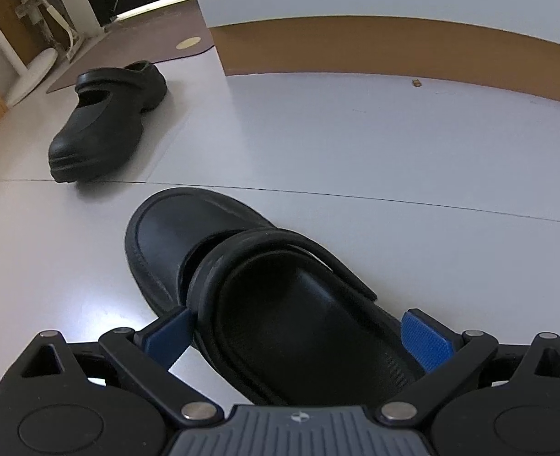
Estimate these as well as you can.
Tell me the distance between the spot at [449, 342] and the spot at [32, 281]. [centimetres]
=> ~44.2 centimetres
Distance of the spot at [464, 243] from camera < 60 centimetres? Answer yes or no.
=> yes
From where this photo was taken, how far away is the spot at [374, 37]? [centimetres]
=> ~37.0 centimetres
